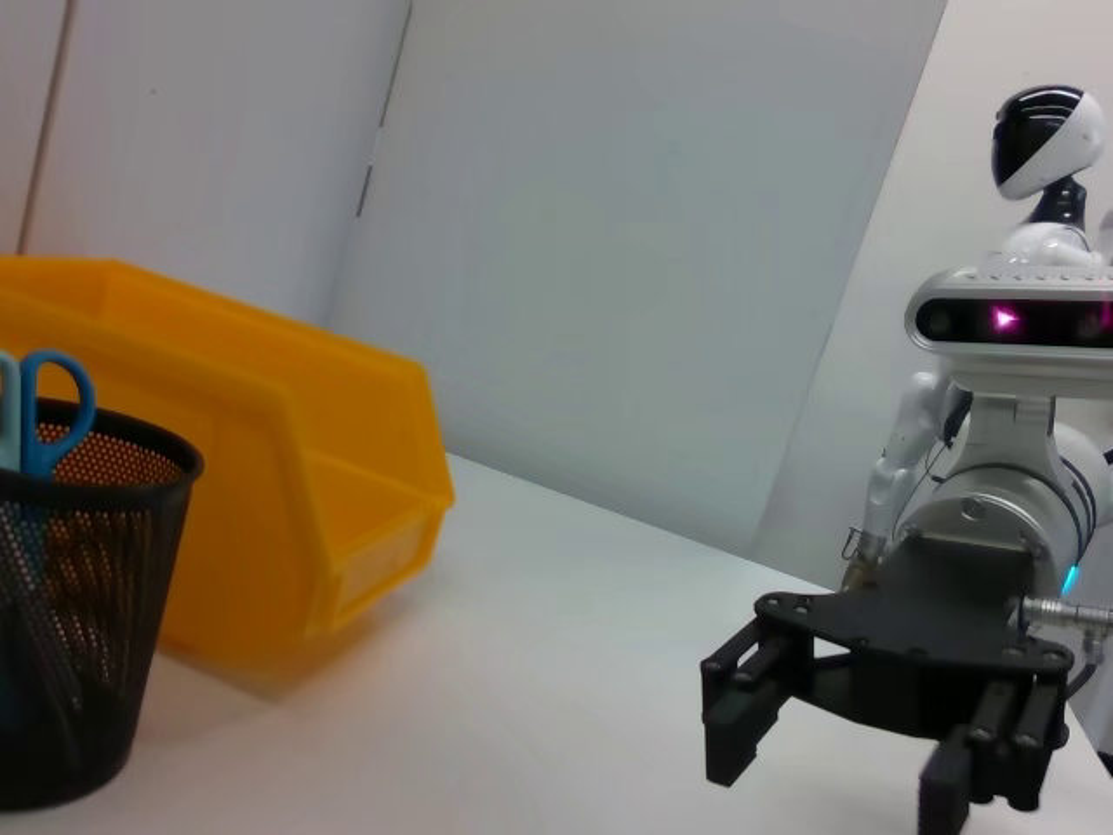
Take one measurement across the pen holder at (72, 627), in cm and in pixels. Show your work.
Real size: about 12.1 cm
Opposite edges: (101, 409), (101, 785)
Size in the image = 785 - 409 = 376 px
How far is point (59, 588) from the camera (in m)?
0.300
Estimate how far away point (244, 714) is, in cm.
40.3
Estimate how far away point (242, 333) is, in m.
0.536
